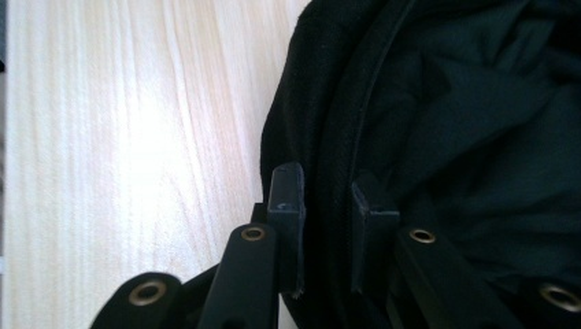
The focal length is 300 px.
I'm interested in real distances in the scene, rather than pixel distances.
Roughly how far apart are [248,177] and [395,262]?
93 millimetres

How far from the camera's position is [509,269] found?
135 mm

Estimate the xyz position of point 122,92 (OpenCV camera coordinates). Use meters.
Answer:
(-0.087, -0.037, 0.153)

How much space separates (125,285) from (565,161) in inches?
8.03

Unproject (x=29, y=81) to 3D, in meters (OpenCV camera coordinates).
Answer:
(-0.132, -0.042, 0.150)

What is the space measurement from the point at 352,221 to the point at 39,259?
5.40 inches

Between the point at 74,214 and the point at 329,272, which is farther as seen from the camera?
the point at 74,214

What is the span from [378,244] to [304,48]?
0.062m

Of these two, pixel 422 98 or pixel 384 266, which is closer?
pixel 384 266

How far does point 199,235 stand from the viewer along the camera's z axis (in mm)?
137

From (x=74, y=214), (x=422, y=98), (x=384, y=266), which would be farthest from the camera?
(x=422, y=98)

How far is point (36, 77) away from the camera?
0.151m

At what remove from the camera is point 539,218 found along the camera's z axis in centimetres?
14.4

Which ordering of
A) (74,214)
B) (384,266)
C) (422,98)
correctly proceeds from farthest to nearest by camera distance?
(422,98) > (74,214) > (384,266)

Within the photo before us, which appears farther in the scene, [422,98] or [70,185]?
[422,98]

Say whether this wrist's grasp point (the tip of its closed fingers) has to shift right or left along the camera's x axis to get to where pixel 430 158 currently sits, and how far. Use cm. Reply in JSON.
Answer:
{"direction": "right", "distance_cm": 5.7}

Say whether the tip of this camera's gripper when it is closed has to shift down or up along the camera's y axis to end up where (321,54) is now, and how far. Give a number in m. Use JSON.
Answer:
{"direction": "up", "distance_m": 0.040}

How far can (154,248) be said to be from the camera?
13.4 cm

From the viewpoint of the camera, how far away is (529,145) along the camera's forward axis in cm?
16.0

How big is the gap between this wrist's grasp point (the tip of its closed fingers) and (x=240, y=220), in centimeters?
4.7

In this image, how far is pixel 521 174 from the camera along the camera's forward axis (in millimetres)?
150

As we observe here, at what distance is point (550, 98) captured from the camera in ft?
0.549

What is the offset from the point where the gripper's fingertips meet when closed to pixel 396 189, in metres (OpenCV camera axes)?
(0.041, 0.005, 0.027)

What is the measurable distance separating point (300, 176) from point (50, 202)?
12.4 centimetres

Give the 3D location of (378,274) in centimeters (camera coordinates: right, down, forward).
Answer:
(2.2, 2.7, 7.3)

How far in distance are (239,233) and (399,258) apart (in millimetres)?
36

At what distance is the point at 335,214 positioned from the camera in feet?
0.267
